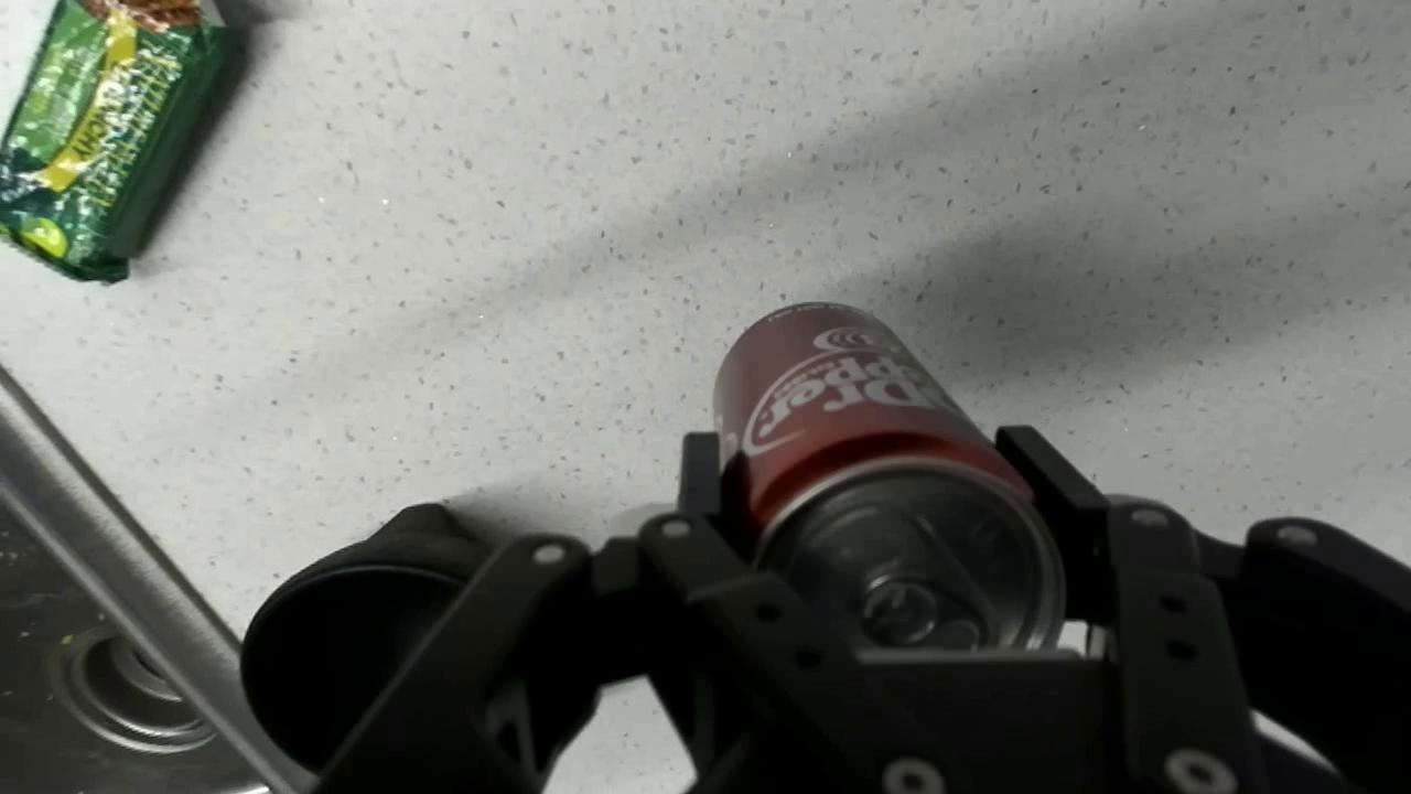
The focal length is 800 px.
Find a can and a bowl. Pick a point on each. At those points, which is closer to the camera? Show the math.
Can: pixel (844, 386), depth ≈ 15.0 cm
Bowl: pixel (341, 652), depth ≈ 30.9 cm
Compare the depths: 15.0 < 30.9
Closer to the camera: can
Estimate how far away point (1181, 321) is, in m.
0.309
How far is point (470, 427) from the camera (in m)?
0.326
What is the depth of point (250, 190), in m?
0.284
